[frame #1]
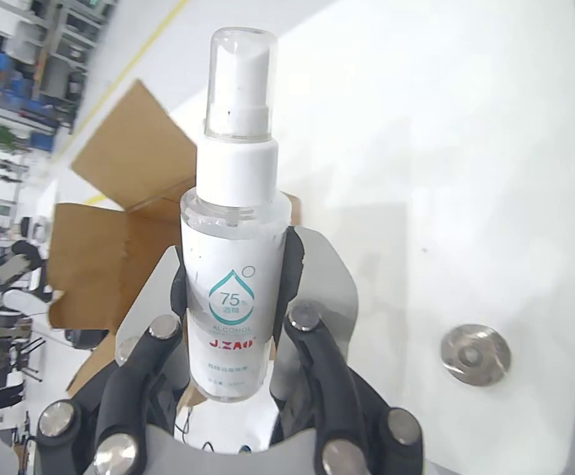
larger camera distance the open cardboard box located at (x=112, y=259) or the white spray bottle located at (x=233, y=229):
open cardboard box
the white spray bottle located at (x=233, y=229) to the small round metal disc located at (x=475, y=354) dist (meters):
0.296
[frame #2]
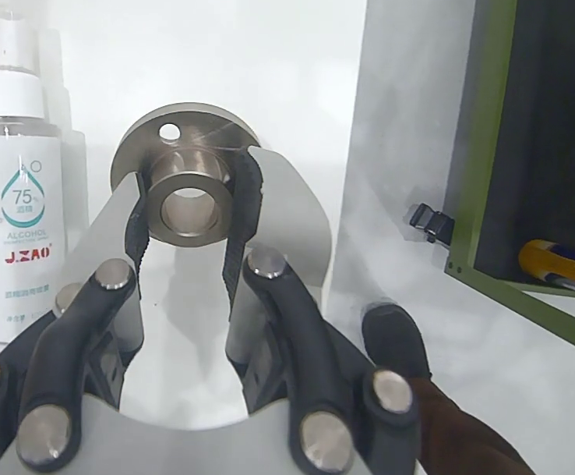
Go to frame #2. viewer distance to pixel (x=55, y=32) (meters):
0.143
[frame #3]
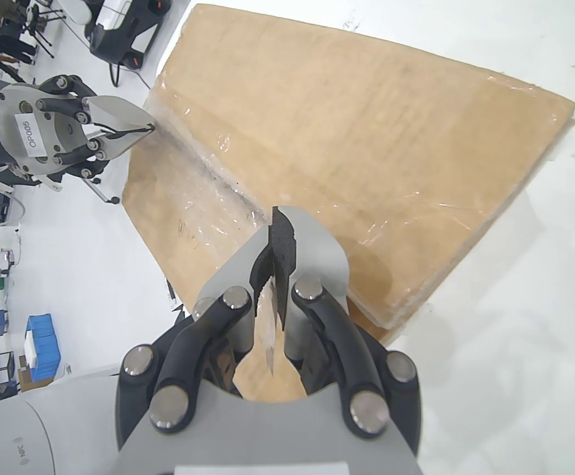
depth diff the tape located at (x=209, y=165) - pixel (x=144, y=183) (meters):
-0.068
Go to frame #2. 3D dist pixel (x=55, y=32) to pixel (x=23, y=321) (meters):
0.130
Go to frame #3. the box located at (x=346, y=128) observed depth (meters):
0.149
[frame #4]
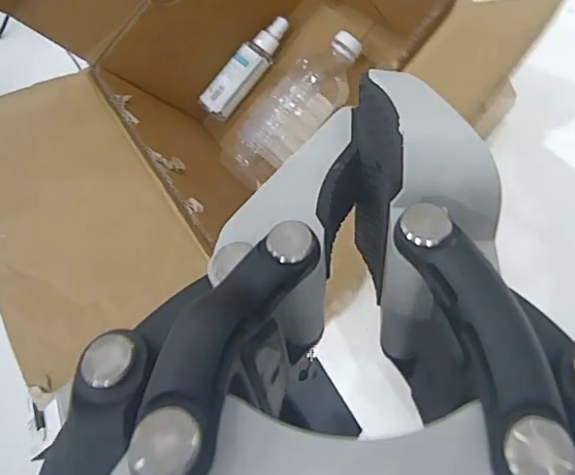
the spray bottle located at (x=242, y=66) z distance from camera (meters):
0.549
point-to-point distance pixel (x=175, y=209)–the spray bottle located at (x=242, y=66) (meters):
0.243
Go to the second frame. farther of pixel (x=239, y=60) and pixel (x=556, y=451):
pixel (x=556, y=451)
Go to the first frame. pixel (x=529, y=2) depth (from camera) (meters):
0.315
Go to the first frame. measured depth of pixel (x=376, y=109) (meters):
0.411
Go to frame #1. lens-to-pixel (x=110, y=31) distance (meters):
3.900
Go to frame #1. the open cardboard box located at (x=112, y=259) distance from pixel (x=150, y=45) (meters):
3.076
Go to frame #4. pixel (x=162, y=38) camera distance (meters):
0.508
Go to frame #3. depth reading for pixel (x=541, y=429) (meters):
0.215
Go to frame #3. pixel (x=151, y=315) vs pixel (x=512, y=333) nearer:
pixel (x=512, y=333)
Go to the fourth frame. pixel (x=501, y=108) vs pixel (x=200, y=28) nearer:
pixel (x=501, y=108)
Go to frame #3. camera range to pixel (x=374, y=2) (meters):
0.302
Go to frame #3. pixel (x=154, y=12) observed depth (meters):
1.590
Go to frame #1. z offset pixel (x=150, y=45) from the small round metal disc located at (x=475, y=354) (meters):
2.460
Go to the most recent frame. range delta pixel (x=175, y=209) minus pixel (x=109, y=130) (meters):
-0.060
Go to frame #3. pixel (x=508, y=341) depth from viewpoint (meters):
0.233
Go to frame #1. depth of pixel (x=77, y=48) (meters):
4.286
